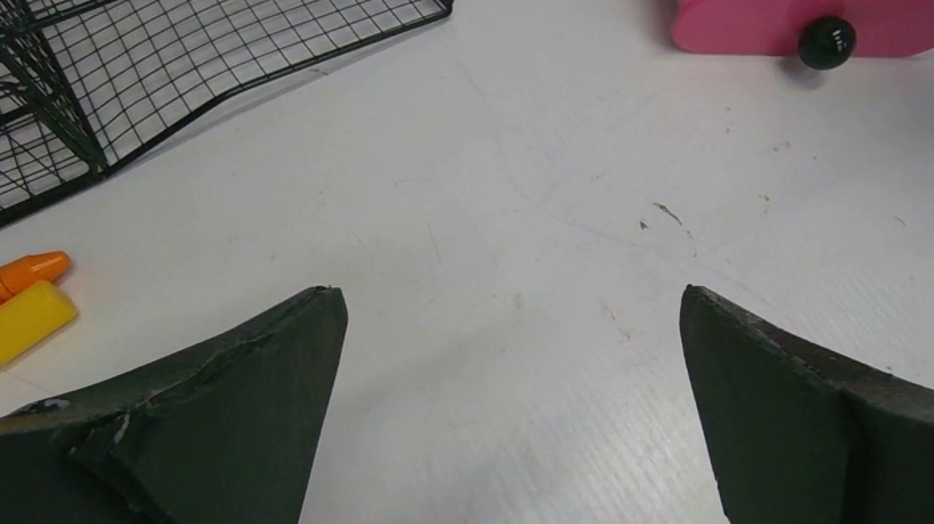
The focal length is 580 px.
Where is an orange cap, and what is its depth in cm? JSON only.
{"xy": [36, 269], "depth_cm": 25.6}
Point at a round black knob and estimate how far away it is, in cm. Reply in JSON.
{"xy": [826, 43], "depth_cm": 32.9}
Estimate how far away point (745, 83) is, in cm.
35.2
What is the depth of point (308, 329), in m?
0.123
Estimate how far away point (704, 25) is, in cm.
34.1
